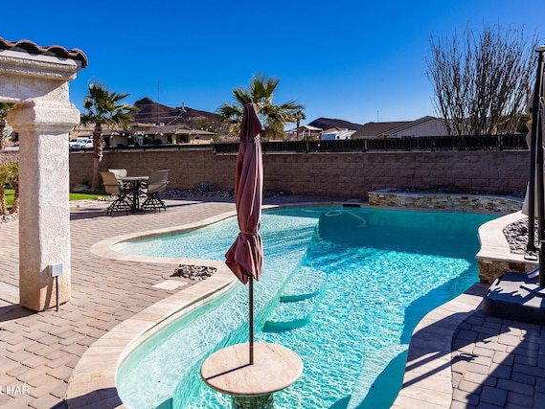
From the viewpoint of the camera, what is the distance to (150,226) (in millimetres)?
10739

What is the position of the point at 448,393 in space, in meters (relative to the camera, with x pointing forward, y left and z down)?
(3.10, -1.35, 1.45)

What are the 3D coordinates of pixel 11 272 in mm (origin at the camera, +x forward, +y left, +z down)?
(6448, 4215, 1100)

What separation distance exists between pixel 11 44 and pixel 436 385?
17.2 ft

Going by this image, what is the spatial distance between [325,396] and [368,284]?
3381 mm

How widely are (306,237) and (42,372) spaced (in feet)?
24.8

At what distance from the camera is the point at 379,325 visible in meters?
5.30

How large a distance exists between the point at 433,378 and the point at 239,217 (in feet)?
6.77

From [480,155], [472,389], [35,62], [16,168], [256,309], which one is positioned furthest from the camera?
[480,155]

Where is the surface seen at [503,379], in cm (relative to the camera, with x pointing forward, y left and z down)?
(332, -189, 143)

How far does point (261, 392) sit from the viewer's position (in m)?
2.81

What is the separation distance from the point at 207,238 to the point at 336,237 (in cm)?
343

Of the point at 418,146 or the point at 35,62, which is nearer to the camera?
the point at 35,62

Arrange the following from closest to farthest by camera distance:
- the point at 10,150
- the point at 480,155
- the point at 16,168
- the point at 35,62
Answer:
the point at 35,62
the point at 16,168
the point at 480,155
the point at 10,150

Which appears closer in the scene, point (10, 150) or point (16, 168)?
point (16, 168)

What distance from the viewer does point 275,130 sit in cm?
1825

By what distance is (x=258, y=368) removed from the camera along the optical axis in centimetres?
313

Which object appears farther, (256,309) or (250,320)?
(256,309)

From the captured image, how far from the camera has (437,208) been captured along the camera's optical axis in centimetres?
1381

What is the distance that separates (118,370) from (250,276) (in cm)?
156

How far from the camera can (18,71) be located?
4342 millimetres

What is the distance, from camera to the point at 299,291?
6.50 metres

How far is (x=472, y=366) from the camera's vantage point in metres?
3.54
